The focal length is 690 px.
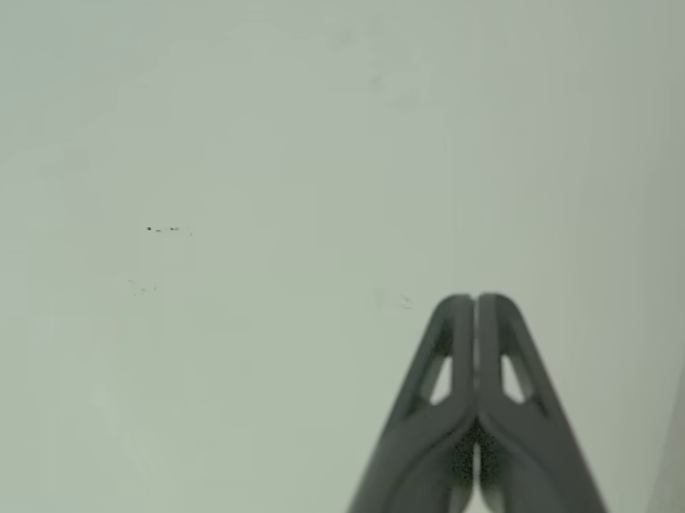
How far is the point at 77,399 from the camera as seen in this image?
2.651 feet

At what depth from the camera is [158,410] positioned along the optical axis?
0.810 m

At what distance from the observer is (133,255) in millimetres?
768

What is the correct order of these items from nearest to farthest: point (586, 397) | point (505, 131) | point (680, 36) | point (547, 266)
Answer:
point (680, 36) < point (505, 131) < point (547, 266) < point (586, 397)

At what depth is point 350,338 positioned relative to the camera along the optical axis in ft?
2.569

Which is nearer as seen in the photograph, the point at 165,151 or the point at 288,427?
the point at 165,151

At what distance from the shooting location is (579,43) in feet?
1.834

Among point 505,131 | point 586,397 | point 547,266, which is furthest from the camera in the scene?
point 586,397

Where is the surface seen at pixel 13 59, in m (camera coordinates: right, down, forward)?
(-0.293, -0.178, 0.676)

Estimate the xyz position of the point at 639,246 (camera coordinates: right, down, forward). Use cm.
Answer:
(30.0, -1.2, 65.4)

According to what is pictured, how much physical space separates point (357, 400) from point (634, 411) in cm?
33.7

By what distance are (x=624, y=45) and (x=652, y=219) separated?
179 mm

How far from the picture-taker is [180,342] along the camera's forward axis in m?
0.789

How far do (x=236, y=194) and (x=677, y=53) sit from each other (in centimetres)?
43.4

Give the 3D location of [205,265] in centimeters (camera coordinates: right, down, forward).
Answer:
(-14.2, 1.0, 76.2)

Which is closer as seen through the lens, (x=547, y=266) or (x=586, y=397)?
(x=547, y=266)

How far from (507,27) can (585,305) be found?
311 mm

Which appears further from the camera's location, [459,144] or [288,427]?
[288,427]

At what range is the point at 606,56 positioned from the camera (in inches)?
22.02

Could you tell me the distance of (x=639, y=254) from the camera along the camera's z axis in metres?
0.659

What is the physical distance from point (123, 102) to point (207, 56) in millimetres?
99

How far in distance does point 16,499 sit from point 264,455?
31.7cm

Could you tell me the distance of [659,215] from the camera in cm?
63.0
